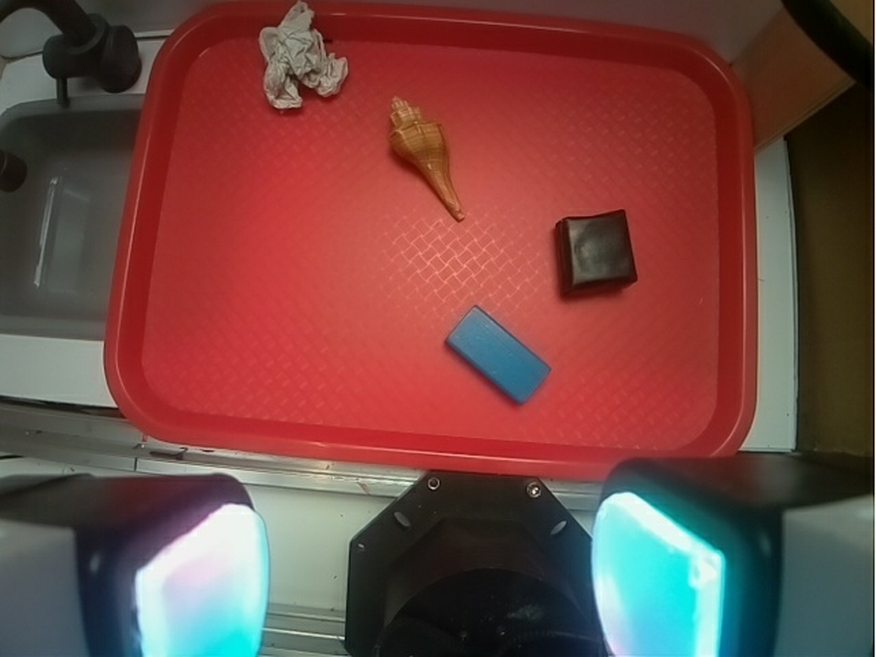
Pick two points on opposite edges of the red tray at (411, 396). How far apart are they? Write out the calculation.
Real size ≈ 41.8 cm
Edges: (126, 212), (755, 266)
Size in pixels = √((755 - 126)² + (266 - 212)²) = 631 px
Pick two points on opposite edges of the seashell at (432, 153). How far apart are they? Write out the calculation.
Real size ≈ 2.6 cm
Edges: (415, 170), (445, 142)
Size in pixels = √((445 - 415)² + (170 - 142)²) = 41 px
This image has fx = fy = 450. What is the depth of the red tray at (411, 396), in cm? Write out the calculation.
Depth = focal length · real size / size in pixels = 450 · 41.8 / 631 = 29.8 cm
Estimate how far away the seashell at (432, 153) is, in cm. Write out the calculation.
Depth = focal length · real size / size in pixels = 450 · 2.6 / 41 = 28.5 cm
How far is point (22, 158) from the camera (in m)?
0.317
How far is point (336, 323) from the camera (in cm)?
29.7
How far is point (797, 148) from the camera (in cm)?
29.7
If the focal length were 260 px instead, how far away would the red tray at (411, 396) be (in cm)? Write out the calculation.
Depth = focal length · real size / size in pixels = 260 · 41.8 / 631 = 17.2 cm
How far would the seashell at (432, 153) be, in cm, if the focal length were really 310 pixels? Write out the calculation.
Depth = focal length · real size / size in pixels = 310 · 2.6 / 41 = 19.7 cm
